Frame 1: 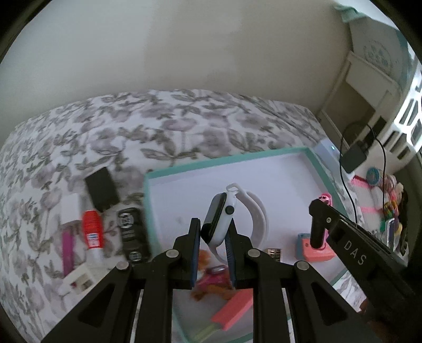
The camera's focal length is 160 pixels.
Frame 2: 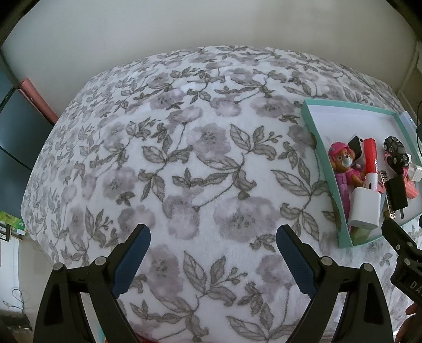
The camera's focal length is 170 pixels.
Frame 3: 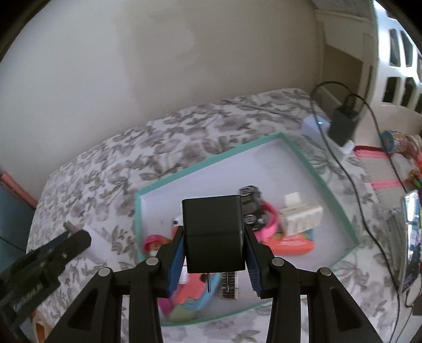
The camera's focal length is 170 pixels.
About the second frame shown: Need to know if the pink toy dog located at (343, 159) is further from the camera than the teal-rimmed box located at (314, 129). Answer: nope
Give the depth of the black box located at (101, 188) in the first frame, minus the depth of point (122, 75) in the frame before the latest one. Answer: -10.6 inches
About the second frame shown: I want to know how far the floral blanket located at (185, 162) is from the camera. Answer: 9.5 inches
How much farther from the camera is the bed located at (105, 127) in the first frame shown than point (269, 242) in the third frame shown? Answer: 3.9 inches
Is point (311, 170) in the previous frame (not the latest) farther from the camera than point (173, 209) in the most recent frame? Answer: nope
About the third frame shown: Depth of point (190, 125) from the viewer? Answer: 15.8 inches
